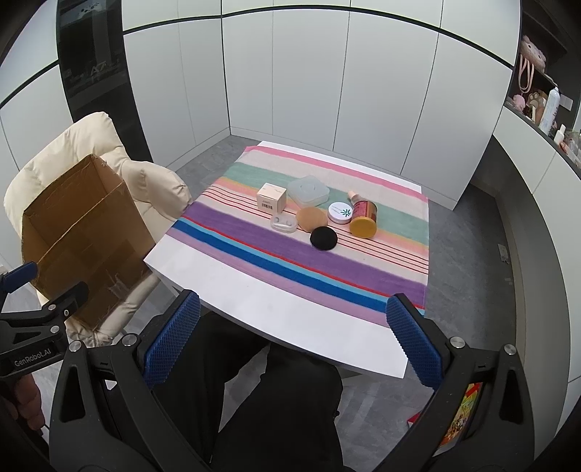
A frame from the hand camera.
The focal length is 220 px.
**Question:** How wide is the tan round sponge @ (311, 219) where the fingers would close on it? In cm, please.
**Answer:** 6.7 centimeters

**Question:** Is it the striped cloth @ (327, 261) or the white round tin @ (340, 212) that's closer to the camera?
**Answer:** the striped cloth

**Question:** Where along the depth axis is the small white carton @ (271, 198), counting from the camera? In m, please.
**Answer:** 0.458 meters

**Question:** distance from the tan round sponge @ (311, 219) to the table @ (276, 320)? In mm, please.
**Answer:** 222 millimeters

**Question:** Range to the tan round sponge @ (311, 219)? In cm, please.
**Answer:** 47.1 centimeters

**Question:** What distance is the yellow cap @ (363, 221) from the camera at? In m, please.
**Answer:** 0.426 meters

